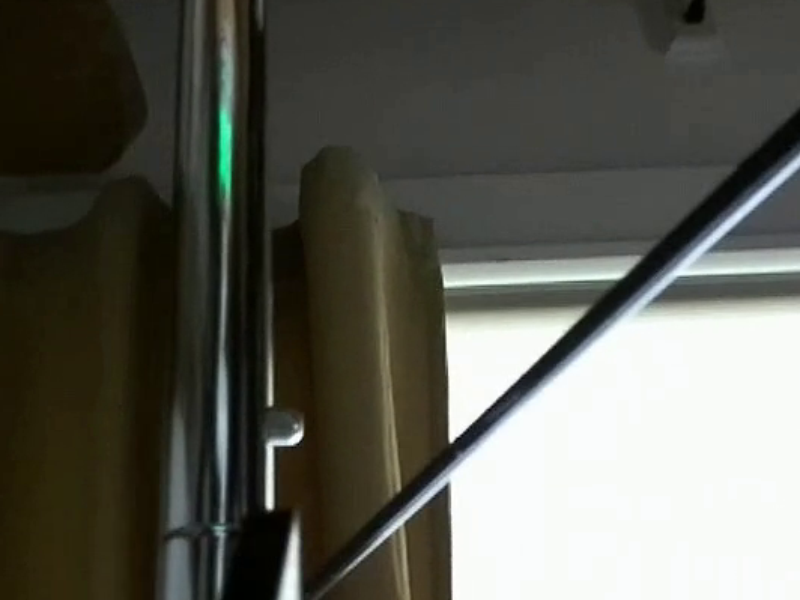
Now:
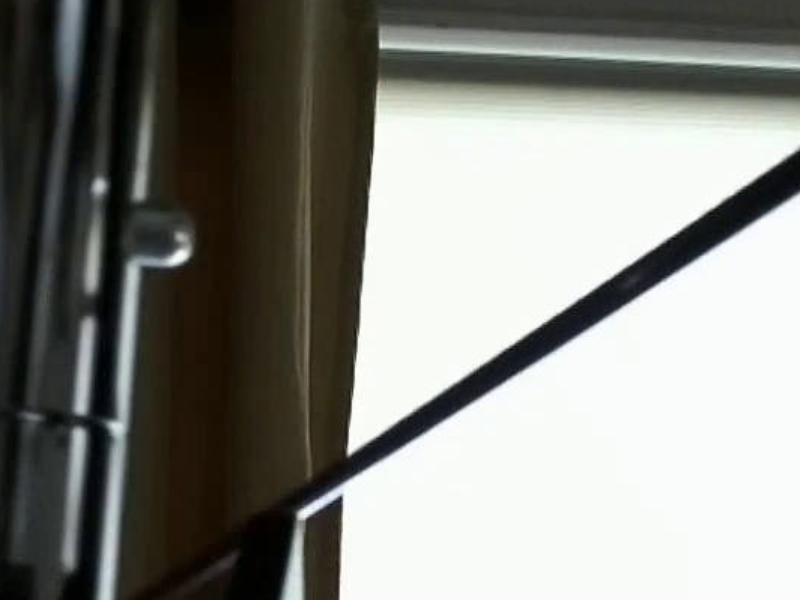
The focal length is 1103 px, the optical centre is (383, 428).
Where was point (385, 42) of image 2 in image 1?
[449, 280]
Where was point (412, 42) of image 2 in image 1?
[475, 278]
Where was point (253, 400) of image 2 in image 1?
out of view
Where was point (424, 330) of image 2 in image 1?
[516, 544]
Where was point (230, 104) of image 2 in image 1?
[308, 344]
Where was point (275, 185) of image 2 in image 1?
[359, 411]
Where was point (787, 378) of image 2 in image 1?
out of view
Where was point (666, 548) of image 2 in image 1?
out of view
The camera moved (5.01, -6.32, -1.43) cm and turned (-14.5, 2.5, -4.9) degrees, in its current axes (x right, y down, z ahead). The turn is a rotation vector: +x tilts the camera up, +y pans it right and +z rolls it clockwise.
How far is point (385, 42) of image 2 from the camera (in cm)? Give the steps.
Match in image 1: (449, 280)
Lens distortion: small
With the camera's turn undone = (449, 280) rotated by (14.5, -2.5, 4.9) degrees = (429, -15)
Shift in y = -15 - 42 = -57 px
Pixels from centre = -15 - 428 = -443 px
Depth = (focal length * move down - pixels from centre * move ahead) / shift = (1103 * (-6.32) - (-443) * (-1.43)) / (-57) = (-6970.96 - 633.49) / (-57) = -7604.45 / (-57) = 133.4 cm
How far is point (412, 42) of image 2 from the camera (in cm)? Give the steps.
Match in image 1: (475, 278)
Lens distortion: small
With the camera's turn undone = (475, 278) rotated by (14.5, -2.5, 4.9) degrees = (457, -15)
Shift in y = -15 - 42 = -57 px
Pixels from centre = -15 - 428 = -443 px
Depth = (focal length * move down - pixels from centre * move ahead) / shift = (1103 * (-6.32) - (-443) * (-1.43)) / (-57) = (-6970.96 - 633.49) / (-57) = -7604.45 / (-57) = 133.4 cm
